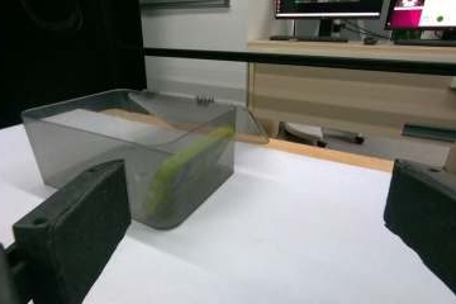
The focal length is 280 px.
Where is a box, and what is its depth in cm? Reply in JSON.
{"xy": [129, 146], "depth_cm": 25.9}
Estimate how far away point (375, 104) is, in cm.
130.1
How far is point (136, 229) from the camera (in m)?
0.290
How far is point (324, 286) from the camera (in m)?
0.227
